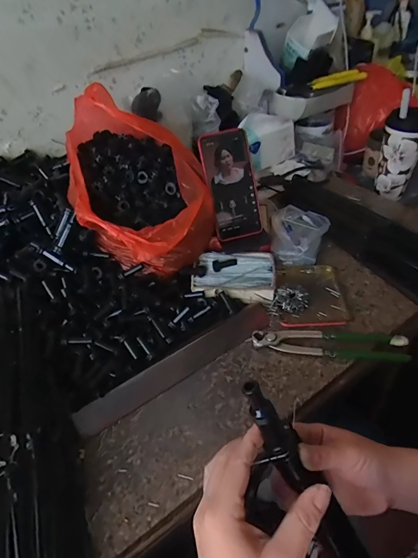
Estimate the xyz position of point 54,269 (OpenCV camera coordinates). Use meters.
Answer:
(-0.221, -0.014, 0.514)

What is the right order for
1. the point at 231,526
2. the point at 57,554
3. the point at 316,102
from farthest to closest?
1. the point at 316,102
2. the point at 57,554
3. the point at 231,526

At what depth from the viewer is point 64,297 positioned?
49.7cm

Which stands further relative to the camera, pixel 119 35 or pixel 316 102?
pixel 316 102

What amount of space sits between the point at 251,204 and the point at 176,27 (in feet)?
1.55

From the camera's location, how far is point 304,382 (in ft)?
1.49

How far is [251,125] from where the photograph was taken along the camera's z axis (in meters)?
0.74

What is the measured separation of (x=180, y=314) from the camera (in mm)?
509

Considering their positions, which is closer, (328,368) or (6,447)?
(6,447)

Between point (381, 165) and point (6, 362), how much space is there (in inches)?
30.85

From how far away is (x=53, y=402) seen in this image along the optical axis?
0.43 metres

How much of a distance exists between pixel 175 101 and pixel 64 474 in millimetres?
670

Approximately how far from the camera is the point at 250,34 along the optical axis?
82.8cm

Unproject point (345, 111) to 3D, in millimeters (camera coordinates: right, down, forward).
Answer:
(321, -394, 846)

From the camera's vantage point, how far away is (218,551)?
229 mm

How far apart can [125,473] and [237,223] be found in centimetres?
37.9

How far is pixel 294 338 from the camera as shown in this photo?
49.0cm

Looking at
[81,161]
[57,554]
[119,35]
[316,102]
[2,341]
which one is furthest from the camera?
[316,102]

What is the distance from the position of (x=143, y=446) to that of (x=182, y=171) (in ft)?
1.22

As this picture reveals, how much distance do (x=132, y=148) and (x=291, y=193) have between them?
344 mm

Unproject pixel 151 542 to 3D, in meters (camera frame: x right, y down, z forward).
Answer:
(-0.059, 0.268, 0.366)

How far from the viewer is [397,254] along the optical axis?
58.8cm

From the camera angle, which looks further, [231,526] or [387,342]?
[387,342]
